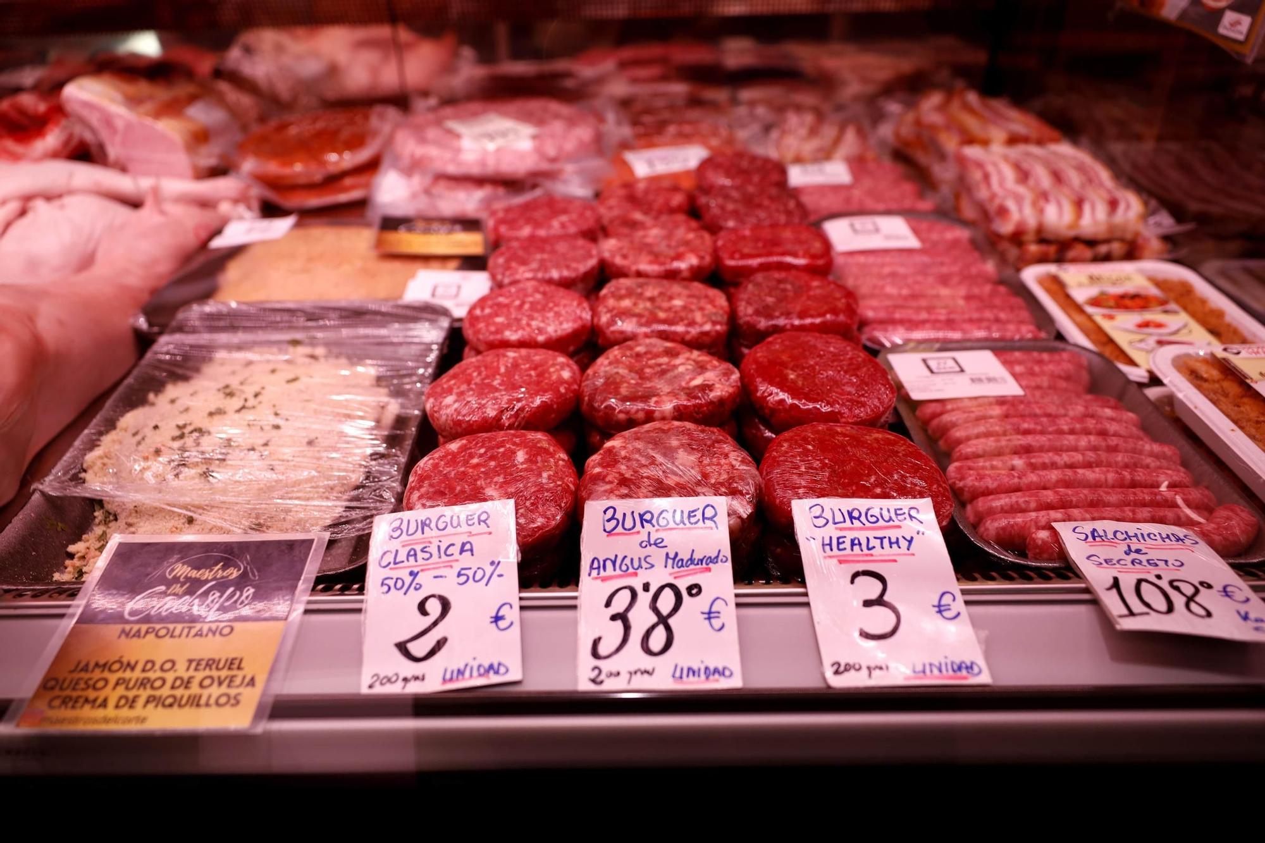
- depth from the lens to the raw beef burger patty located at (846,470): 53.9 cm.
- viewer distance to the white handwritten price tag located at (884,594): 47.0 cm.
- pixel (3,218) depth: 78.9 cm.
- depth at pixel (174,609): 47.4 cm.
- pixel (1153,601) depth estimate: 46.3 cm.
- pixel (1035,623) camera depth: 46.5 cm.
